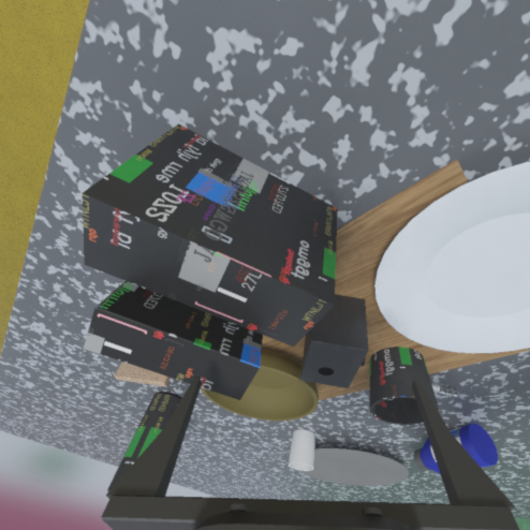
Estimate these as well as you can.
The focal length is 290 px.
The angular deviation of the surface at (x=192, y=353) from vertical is 70°.
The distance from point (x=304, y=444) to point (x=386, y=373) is 279 millimeters.
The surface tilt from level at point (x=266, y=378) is 0°.
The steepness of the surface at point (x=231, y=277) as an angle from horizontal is 0°.
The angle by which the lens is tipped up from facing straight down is 43°.
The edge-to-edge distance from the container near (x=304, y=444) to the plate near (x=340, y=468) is 11 millimeters.
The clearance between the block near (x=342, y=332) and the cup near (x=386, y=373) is 34 millimeters.
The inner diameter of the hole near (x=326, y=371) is 14 millimeters.
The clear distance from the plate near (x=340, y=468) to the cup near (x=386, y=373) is 234 millimeters.
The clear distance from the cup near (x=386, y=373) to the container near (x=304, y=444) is 228 millimeters.
